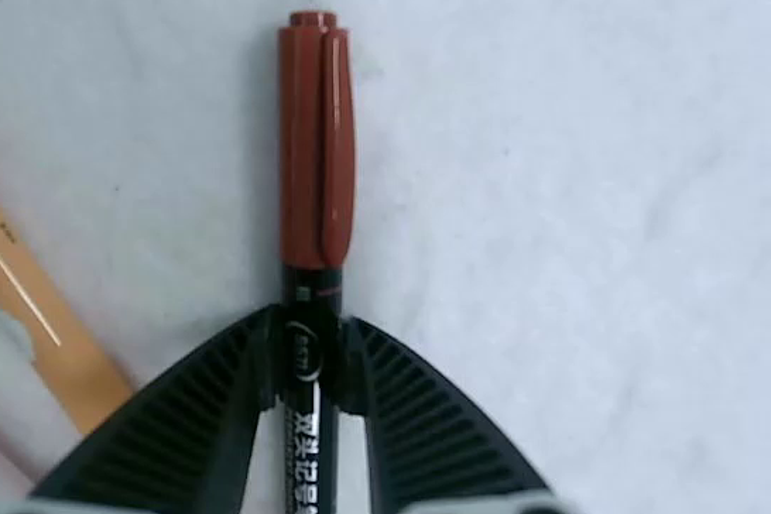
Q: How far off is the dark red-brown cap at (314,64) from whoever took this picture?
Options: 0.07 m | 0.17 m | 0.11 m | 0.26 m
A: 0.11 m
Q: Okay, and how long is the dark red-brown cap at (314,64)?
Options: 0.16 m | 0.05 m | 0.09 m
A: 0.05 m
